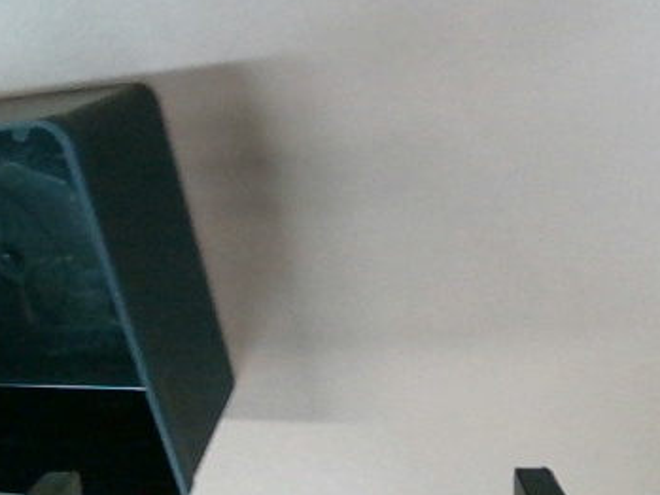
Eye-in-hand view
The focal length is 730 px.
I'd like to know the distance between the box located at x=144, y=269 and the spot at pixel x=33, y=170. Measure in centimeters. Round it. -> 12
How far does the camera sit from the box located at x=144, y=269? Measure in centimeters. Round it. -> 40
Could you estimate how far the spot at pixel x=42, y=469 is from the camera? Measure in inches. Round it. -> 19
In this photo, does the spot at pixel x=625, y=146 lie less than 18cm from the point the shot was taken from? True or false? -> false
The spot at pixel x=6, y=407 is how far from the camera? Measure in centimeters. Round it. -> 53
